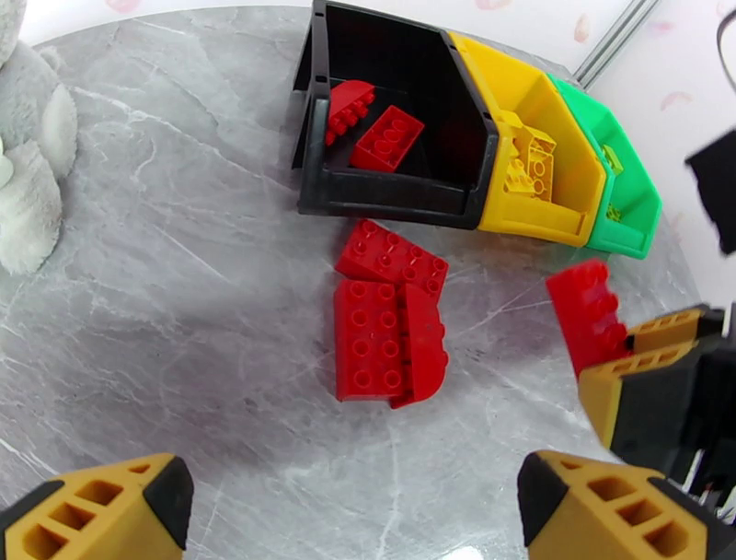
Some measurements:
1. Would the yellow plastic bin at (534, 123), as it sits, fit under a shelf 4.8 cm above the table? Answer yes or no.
no
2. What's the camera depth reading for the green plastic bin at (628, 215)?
33.4 cm
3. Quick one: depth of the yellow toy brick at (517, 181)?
25.7 cm
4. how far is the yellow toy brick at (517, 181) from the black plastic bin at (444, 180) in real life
5.5 cm
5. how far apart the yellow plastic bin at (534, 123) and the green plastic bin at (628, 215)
14.6 cm
